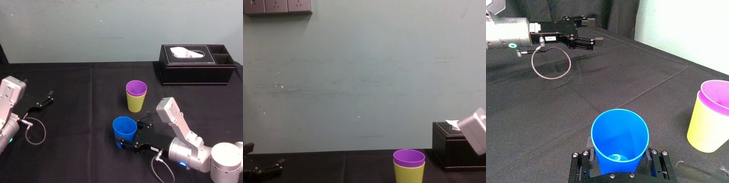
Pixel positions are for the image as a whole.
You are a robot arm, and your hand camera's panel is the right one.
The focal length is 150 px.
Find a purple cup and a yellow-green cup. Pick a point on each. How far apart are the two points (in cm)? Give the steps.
Purple cup: at (715, 92), depth ≈ 21.2 cm
Yellow-green cup: at (707, 131), depth ≈ 19.5 cm
Offset across the image ≈ 5.7 cm
Depth offset = 21.2 - 19.5 = 1.7 cm
Distance = sqrt(offset across the image^2 + depth offset^2) = sqrt(5.7^2 + 1.7^2) = 5.9 cm
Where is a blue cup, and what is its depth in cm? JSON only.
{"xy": [619, 137], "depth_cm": 18.9}
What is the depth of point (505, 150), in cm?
23.0
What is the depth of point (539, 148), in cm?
23.2
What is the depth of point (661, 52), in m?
0.513
